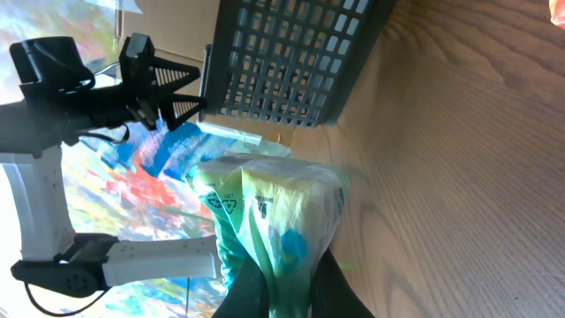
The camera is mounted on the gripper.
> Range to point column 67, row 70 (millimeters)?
377 mm
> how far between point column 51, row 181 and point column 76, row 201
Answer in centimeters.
90.7 cm
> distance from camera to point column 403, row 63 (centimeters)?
39.8 cm
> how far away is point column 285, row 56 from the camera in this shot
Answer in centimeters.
50.3 cm
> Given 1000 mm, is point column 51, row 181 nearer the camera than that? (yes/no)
Yes
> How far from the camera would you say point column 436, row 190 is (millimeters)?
280 mm
